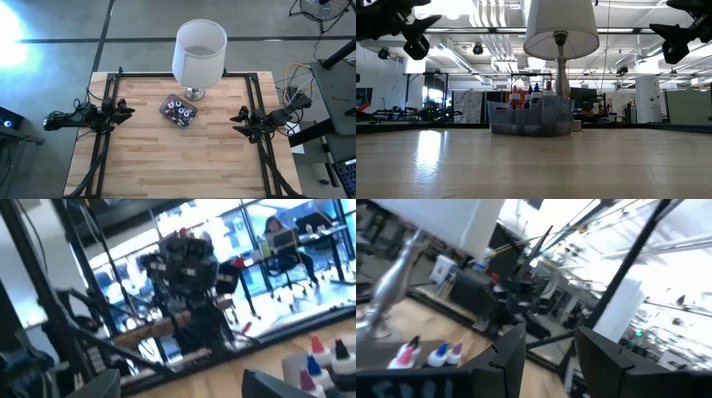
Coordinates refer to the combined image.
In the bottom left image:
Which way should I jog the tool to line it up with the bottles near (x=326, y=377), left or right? It's right for the bottles near (x=326, y=377).
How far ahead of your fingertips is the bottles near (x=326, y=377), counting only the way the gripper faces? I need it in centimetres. About 20.0 centimetres.
